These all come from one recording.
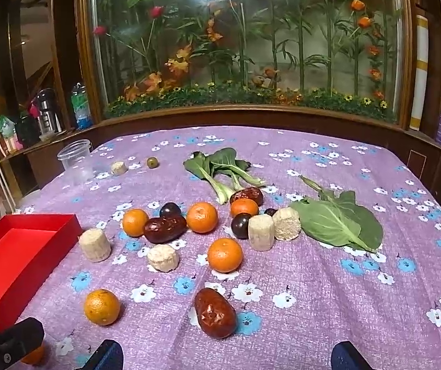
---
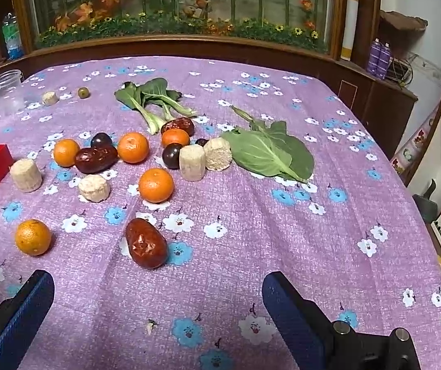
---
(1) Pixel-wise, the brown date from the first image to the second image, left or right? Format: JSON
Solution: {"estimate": "left"}
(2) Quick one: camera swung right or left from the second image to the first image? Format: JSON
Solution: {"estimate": "left"}
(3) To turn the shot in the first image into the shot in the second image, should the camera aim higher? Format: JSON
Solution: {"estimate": "no"}
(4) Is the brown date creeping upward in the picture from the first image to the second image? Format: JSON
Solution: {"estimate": "yes"}
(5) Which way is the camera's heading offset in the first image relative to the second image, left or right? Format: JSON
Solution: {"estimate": "left"}
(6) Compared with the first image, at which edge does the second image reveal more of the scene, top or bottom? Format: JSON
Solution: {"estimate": "bottom"}
